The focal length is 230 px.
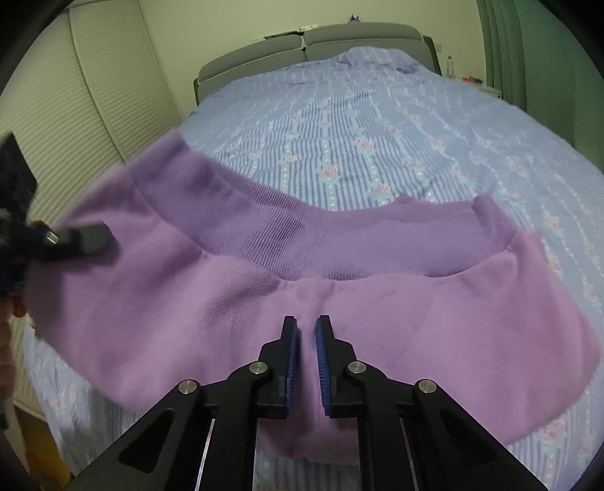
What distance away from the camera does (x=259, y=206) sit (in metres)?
0.175

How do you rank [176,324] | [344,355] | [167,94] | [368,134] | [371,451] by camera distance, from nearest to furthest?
[371,451] → [344,355] → [176,324] → [368,134] → [167,94]

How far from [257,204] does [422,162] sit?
0.614 feet

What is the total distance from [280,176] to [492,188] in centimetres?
23.7

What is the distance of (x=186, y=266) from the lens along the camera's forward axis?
0.464ft

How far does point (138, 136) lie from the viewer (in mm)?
1259

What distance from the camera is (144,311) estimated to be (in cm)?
11.8

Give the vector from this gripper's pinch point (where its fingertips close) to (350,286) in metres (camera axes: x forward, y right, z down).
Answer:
(0.003, 0.025, -0.021)

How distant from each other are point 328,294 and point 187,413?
0.317 ft

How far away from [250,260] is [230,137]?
392 mm

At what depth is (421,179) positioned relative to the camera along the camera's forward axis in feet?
0.669

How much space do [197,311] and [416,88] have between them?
68.5 centimetres

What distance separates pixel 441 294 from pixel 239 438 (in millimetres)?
122

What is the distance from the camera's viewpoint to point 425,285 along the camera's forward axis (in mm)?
123

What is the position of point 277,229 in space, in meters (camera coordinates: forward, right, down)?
(0.166, -0.020, -0.022)

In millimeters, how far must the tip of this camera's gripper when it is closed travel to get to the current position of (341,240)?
65

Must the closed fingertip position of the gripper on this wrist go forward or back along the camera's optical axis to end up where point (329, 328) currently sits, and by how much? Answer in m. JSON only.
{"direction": "back", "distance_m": 0.026}

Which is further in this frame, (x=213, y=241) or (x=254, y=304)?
(x=213, y=241)

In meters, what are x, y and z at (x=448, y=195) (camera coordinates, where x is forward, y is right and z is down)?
(0.182, 0.133, -0.060)

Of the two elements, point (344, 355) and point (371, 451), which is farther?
point (344, 355)

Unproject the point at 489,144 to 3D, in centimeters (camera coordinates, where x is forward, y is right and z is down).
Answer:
(22.4, 26.2, -16.4)

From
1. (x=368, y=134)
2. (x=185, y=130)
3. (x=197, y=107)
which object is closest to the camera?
(x=368, y=134)

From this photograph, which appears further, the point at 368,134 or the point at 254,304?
the point at 368,134

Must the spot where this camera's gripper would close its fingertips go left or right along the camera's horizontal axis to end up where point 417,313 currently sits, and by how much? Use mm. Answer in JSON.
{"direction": "right", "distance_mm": 59}

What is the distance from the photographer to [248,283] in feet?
0.434

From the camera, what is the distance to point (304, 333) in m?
0.112

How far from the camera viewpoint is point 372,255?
0.491ft
